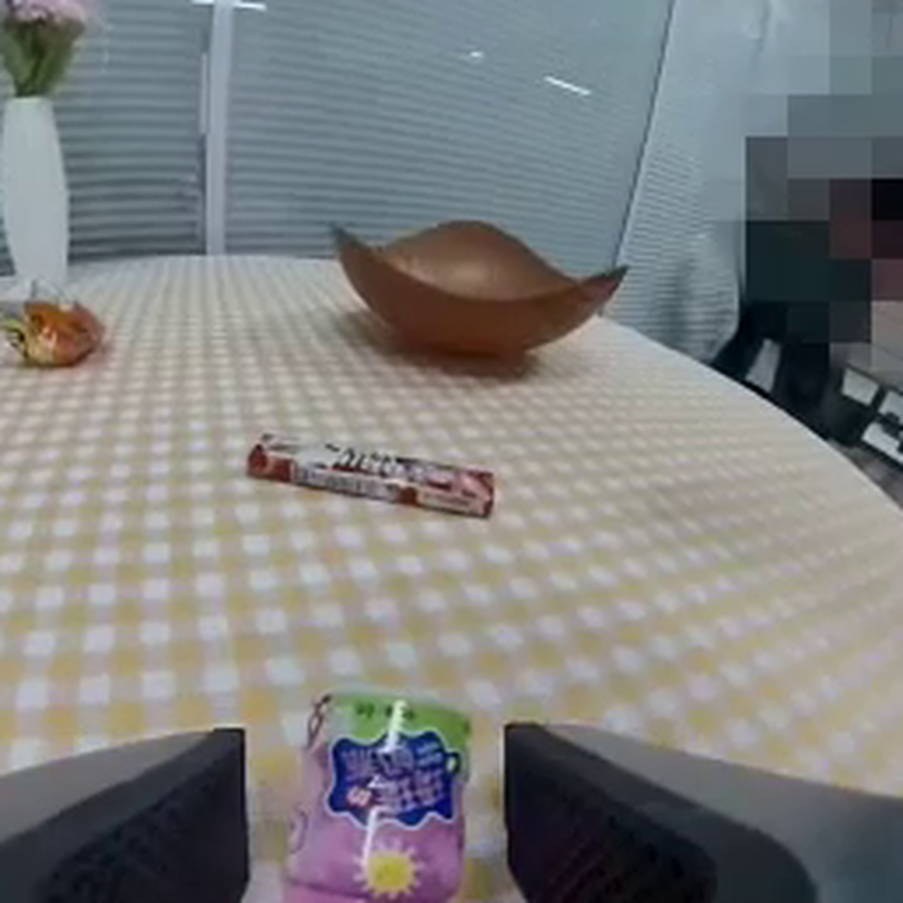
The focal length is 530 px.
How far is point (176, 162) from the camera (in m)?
0.740
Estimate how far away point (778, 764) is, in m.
0.141
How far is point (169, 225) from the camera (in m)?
0.789
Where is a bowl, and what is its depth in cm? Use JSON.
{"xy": [470, 309], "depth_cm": 34.3}
